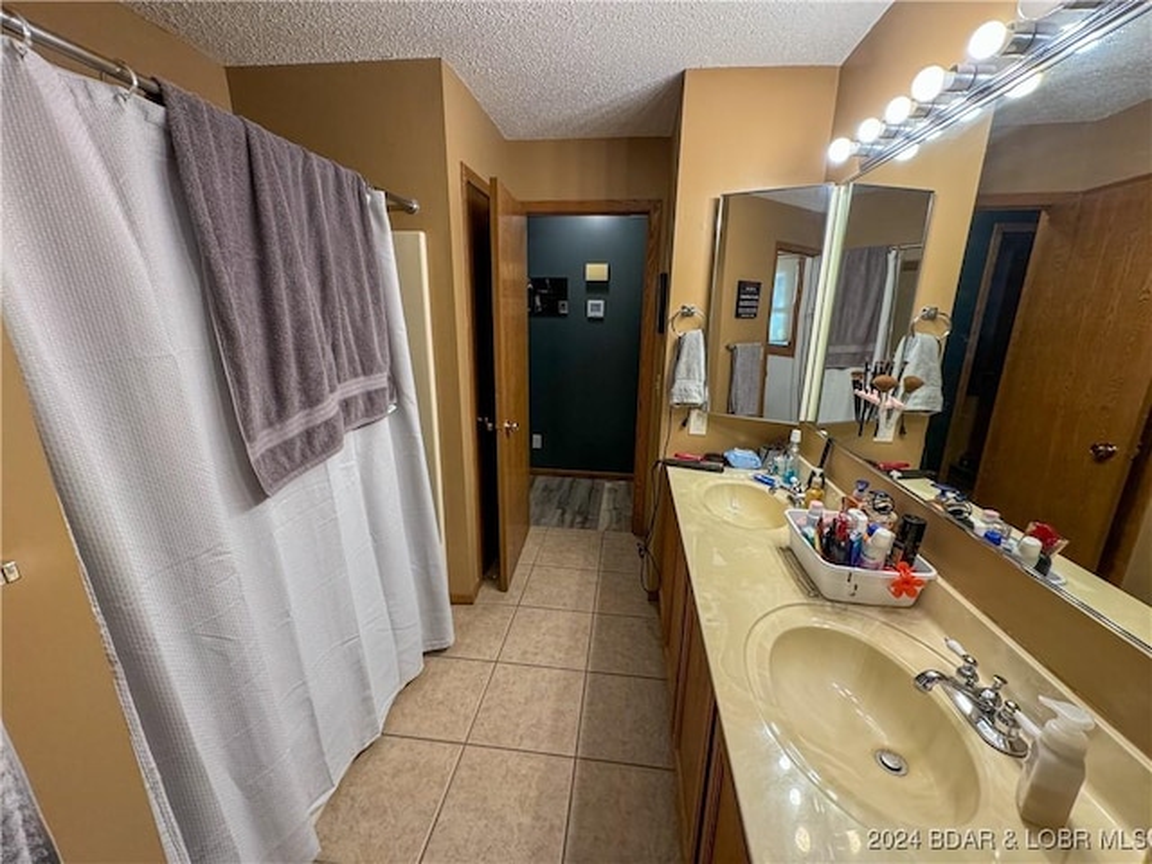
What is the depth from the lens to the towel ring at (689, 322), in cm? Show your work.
Edges: (668, 320), (705, 320)
Actual size across the line of sight ≈ 17.0 cm
Apparent size = 705 − 668 = 37 px
Focal length ≈ 430 px
Depth = focal length × actual size / apparent size = 430 × 17.0 / 37 = 197.6 cm
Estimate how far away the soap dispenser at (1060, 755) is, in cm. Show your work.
Edges: (1059, 700), (1033, 829)
Actual size across the line of sight ≈ 18.0 cm
Apparent size = √((1059 − 1033)² + (829 − 700)²) = 132 px
Depth = focal length × actual size / apparent size = 430 × 18.0 / 132 = 58.6 cm
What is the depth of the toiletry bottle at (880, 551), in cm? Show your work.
Edges: (883, 527), (869, 569)
Actual size across the line of sight ≈ 10.9 cm
Apparent size = √((883 − 869)² + (569 − 527)²) = 44 px
Depth = focal length × actual size / apparent size = 430 × 10.9 / 44 = 106.5 cm
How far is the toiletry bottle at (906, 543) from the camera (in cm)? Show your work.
Edges: (908, 513), (893, 566)
Actual size across the line of sight ≈ 13.5 cm
Apparent size = √((908 − 893)² + (566 − 513)²) = 55 px
Depth = focal length × actual size / apparent size = 430 × 13.5 / 55 = 105.5 cm
